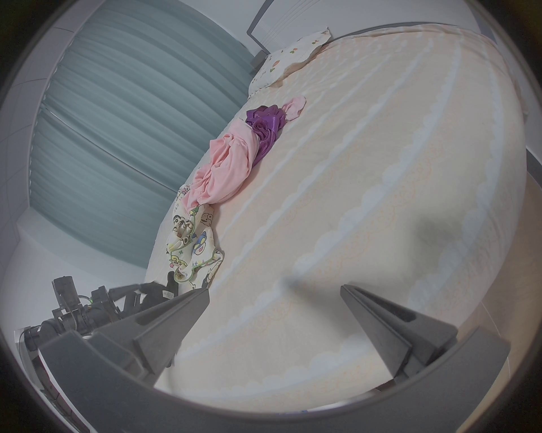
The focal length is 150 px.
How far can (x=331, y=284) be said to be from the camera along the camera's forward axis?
0.332 feet

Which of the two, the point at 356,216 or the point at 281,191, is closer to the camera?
the point at 356,216

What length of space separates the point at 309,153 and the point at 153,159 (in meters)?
1.765

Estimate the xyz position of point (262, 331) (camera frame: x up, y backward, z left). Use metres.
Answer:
(-0.110, -0.119, 0.008)

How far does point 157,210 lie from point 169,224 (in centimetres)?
109.1

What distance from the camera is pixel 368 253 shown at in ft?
0.302

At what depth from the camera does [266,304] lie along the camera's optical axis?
13.3 cm

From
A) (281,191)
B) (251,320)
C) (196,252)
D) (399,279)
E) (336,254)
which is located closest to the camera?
(399,279)

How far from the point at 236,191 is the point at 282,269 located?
0.661 feet

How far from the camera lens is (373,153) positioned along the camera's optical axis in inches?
4.80

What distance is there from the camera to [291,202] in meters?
0.176

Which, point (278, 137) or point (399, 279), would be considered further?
point (278, 137)

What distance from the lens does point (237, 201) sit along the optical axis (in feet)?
0.909

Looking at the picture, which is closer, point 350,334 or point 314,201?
point 350,334

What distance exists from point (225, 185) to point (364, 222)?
23.1cm

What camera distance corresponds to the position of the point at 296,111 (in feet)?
0.898

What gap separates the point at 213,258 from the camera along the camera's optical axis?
22.8 cm

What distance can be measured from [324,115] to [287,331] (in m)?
0.298

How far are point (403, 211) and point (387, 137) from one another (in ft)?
0.289

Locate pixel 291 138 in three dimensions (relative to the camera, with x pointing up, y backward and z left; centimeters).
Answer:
(14.2, -24.3, -3.8)

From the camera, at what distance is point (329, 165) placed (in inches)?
6.20

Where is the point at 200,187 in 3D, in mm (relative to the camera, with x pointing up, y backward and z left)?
(70, -322, 164)

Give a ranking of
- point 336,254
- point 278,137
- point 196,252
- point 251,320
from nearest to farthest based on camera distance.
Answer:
point 336,254 < point 251,320 < point 196,252 < point 278,137
